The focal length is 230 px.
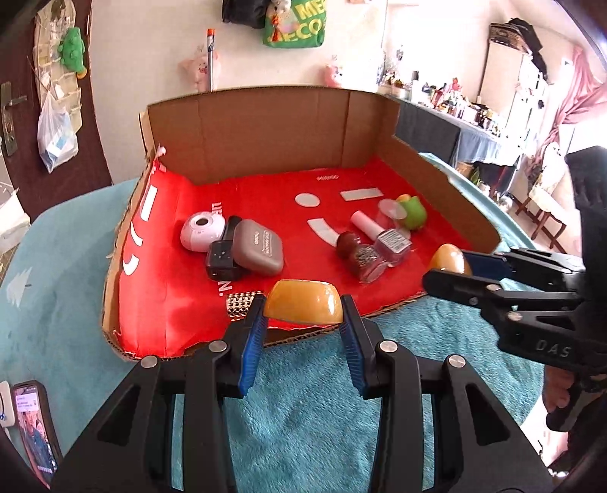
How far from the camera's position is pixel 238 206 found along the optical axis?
0.948 feet

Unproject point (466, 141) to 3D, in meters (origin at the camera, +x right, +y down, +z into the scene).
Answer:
(0.914, -0.558, 0.967)

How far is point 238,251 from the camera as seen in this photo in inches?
7.42

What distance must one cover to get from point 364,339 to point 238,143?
0.302 m

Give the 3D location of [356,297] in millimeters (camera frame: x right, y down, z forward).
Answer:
(50, 51, 207)

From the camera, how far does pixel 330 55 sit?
106.3 centimetres

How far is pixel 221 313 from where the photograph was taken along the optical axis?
18.5 cm

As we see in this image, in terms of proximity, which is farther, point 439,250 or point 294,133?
point 294,133

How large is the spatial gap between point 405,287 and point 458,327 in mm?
74

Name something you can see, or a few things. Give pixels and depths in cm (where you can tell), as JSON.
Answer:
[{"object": "amber half-shell bowl", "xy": [303, 305], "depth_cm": 9.5}, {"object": "red-lined cardboard box", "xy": [265, 121], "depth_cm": 29.0}, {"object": "phone", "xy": [34, 428]}, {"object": "teal fluffy cloth", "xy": [303, 417], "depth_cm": 13.2}]

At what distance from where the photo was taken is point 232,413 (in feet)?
0.422

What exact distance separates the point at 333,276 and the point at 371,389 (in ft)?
0.527

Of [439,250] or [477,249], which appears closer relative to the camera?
[439,250]

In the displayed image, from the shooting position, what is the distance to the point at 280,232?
26.0 centimetres

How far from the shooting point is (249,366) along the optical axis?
0.244 ft

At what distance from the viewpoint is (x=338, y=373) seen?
15.9 centimetres

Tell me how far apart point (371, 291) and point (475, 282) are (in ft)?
0.376

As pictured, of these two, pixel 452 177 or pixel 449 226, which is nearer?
pixel 449 226
